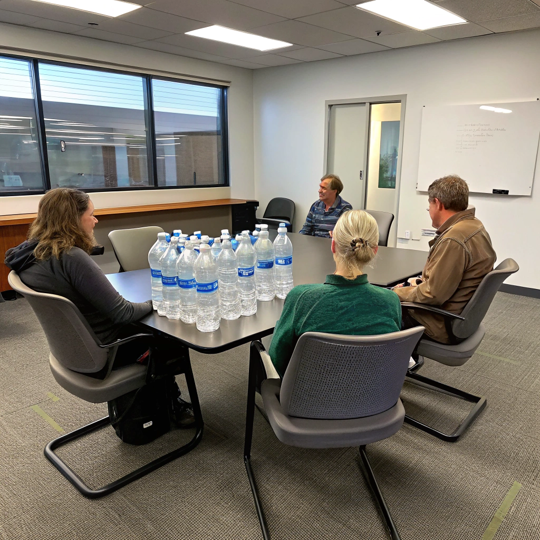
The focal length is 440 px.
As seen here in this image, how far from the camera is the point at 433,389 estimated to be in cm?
272

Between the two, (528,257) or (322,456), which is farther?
(528,257)

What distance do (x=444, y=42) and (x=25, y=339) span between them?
16.5ft

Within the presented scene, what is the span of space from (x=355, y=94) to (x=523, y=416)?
4.39 metres

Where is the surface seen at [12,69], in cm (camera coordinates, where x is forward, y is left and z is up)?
(446, 262, 203)

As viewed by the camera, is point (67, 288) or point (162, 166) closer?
point (67, 288)

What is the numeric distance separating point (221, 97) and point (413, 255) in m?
4.56

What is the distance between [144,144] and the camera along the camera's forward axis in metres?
5.72

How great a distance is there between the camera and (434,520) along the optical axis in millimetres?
1733

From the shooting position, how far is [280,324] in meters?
1.54

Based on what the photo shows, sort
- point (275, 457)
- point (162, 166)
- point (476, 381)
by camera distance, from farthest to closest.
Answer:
point (162, 166), point (476, 381), point (275, 457)

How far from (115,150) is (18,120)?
1116mm

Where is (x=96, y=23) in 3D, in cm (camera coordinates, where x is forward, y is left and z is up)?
(424, 168, 238)

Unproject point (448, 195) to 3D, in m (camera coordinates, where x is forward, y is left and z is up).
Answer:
(2.30, -0.93, 0.39)

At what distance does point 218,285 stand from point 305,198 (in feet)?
15.4

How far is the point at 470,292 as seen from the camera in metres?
2.18

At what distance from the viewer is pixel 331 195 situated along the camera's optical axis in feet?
13.0

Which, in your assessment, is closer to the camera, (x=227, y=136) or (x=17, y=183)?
(x=17, y=183)

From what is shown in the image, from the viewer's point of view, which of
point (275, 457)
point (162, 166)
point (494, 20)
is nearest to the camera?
point (275, 457)

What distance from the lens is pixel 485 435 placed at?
227cm

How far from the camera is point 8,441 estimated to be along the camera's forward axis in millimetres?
2184

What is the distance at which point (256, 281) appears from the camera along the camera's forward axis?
6.77 feet

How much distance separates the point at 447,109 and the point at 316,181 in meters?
1.95
